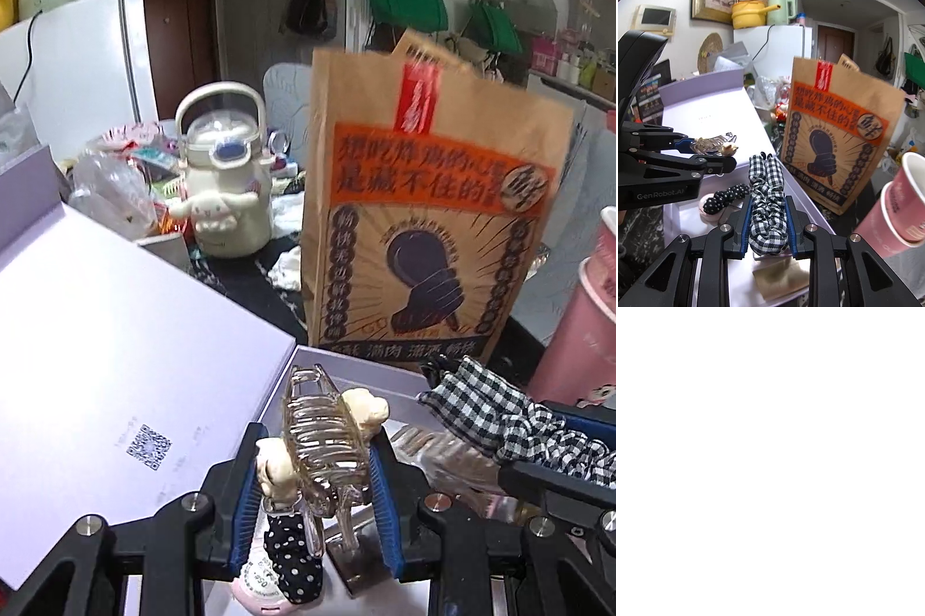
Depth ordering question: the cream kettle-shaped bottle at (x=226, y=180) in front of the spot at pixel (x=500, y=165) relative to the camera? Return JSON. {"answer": false}
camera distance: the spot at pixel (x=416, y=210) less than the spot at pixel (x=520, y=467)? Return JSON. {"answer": false}
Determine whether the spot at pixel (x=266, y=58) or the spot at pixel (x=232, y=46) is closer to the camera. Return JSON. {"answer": "spot at pixel (x=266, y=58)"}
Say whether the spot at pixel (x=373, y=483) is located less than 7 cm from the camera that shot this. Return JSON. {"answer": false}
